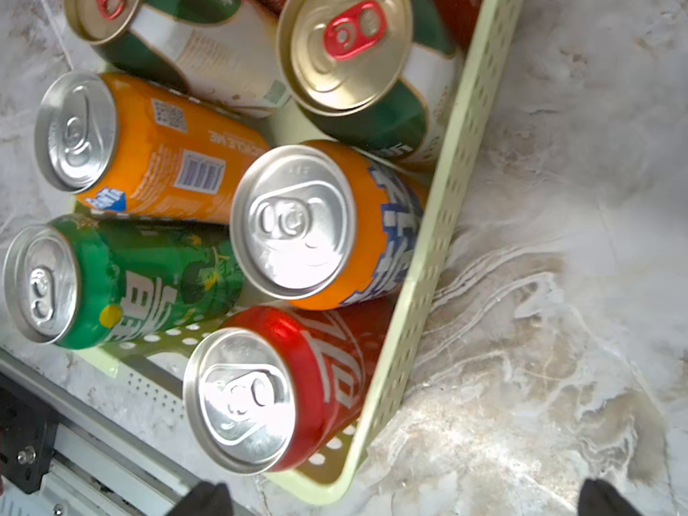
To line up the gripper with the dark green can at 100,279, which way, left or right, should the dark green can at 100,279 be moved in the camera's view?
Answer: Right
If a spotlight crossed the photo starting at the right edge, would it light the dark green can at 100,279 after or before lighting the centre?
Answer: After
